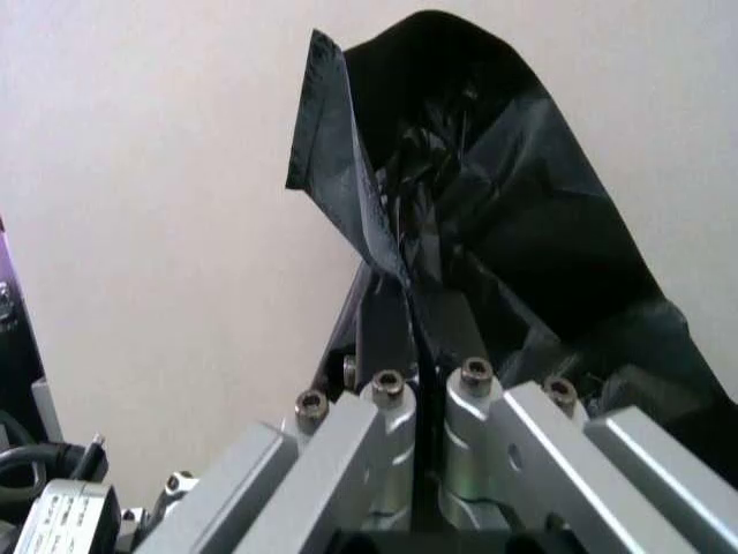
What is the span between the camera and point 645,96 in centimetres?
23.6

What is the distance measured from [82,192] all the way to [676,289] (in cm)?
61.2

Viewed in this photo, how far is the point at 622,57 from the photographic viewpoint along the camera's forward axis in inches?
9.38

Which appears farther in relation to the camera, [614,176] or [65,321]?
[65,321]

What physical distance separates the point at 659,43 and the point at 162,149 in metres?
0.442

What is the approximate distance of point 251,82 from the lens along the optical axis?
0.351m

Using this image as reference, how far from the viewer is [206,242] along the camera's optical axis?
400 mm

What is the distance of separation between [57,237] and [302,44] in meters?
0.416

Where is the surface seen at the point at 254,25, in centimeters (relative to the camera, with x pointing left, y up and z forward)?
(10.0, 17.3, 34.2)

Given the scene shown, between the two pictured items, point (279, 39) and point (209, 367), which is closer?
point (279, 39)

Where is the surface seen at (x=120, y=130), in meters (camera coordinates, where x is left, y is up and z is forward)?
(0.279, 0.126, 0.427)

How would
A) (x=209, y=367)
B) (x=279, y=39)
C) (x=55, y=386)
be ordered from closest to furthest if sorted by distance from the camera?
(x=279, y=39), (x=209, y=367), (x=55, y=386)

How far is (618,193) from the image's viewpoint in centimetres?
24.9

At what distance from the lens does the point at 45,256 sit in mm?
518

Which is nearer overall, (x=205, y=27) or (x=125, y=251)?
(x=205, y=27)

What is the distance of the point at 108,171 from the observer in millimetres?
445

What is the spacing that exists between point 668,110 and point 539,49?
8.5cm

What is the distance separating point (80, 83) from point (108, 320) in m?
0.219

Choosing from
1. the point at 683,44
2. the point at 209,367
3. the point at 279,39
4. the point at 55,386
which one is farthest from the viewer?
the point at 55,386

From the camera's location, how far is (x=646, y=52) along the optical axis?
233 mm

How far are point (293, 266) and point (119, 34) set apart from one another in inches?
11.03

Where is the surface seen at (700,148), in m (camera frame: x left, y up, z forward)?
(-0.210, 0.060, 0.229)

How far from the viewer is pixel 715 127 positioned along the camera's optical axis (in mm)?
225
